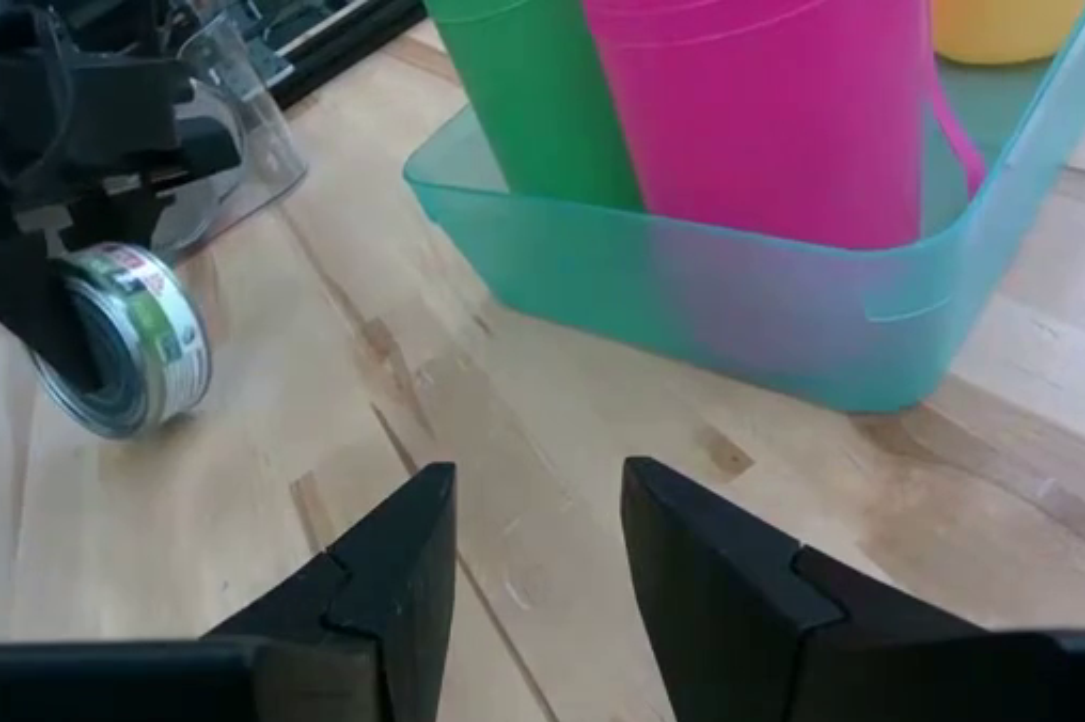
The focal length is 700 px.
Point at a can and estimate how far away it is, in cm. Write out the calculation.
Pixel: (131, 300)
Opposite edges: (73, 252), (159, 424)
Span in the image = √((159 − 73)² + (424 − 252)²) = 192 px
Real span ≈ 7.9 cm
Depth = focal length × real span / span in the image = 700 × 7.9 / 192 = 28.8 cm
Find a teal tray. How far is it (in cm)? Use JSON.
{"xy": [838, 323], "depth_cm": 16.9}
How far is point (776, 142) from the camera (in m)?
0.158
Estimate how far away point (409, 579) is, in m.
0.070
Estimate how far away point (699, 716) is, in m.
0.079
